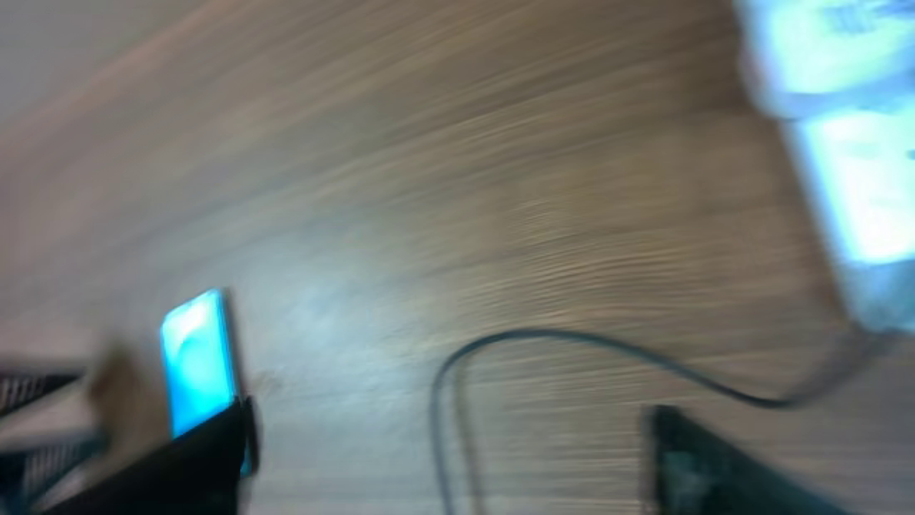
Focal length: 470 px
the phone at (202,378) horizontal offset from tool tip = 19.5 cm left
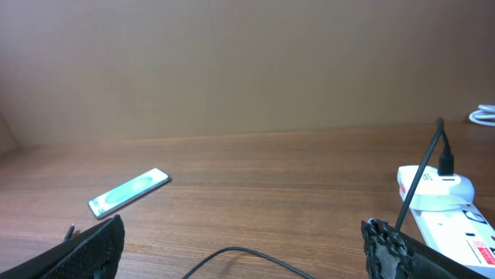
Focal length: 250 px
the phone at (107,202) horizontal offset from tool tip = 25.5 cm left
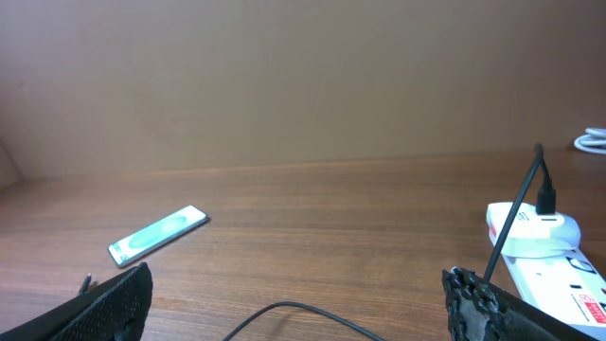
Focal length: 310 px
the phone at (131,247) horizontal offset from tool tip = 25.5 cm left
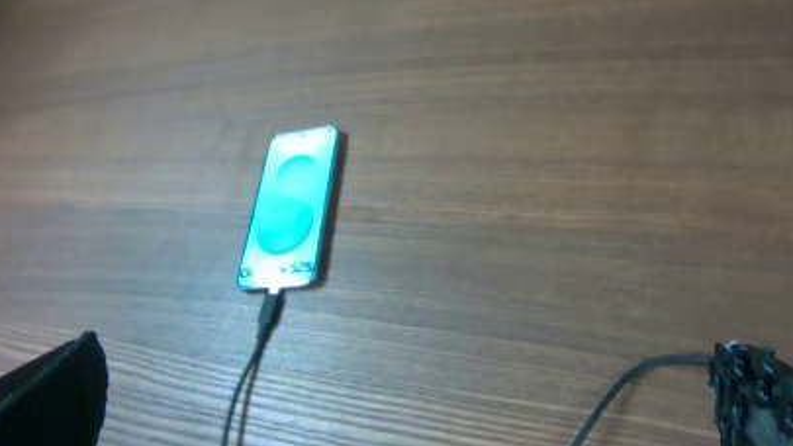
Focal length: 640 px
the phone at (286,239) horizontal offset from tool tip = 10.0 cm left
